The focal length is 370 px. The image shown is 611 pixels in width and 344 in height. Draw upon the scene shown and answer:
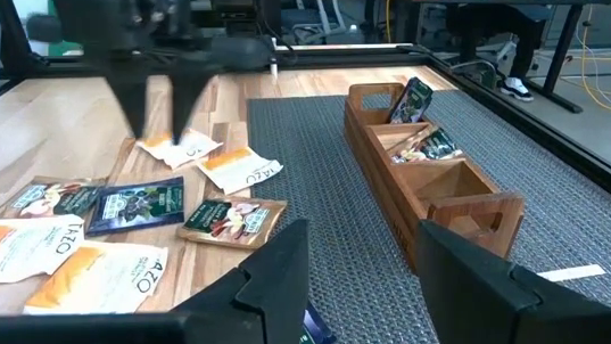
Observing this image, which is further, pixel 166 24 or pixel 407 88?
pixel 407 88

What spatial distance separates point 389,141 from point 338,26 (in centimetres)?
305.8

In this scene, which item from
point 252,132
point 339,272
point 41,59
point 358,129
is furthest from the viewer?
point 41,59

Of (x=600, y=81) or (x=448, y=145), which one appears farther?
(x=600, y=81)

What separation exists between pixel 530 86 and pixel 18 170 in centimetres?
353.8

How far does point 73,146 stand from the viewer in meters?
0.449

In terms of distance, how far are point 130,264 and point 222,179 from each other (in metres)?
0.128

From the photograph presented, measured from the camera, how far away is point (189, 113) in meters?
0.334

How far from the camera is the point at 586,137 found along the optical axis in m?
2.233

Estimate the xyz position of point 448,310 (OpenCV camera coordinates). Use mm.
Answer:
(32, 31, 80)

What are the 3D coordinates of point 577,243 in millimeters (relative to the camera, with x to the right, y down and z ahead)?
(232, 61, 295)

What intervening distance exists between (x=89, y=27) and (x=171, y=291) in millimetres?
183

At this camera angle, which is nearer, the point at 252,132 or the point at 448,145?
the point at 448,145

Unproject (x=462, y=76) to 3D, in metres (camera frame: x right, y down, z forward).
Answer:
(0.280, -0.169, 0.633)

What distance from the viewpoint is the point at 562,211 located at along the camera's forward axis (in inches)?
13.05

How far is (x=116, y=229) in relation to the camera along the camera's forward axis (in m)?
0.321

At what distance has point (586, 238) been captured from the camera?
30.0 cm

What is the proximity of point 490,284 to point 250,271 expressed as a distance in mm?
45

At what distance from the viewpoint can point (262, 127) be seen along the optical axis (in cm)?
49.1

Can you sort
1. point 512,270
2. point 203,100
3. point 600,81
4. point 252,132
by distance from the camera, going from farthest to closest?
point 600,81 → point 203,100 → point 252,132 → point 512,270

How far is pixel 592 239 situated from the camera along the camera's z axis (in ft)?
0.978

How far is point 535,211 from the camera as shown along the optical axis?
1.092ft

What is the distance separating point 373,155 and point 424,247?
0.862 ft
